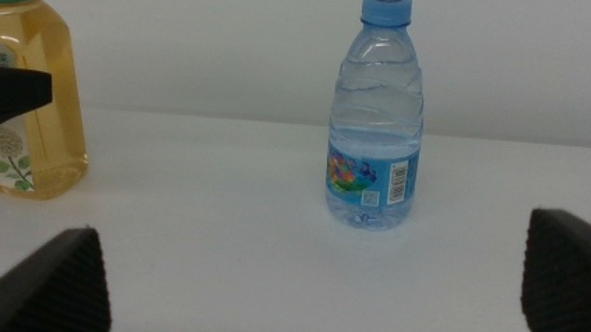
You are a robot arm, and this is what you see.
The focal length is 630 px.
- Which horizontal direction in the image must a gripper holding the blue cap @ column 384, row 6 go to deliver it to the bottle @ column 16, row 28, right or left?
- left
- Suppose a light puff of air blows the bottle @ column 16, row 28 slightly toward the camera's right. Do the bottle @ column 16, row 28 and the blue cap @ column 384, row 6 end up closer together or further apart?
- closer together
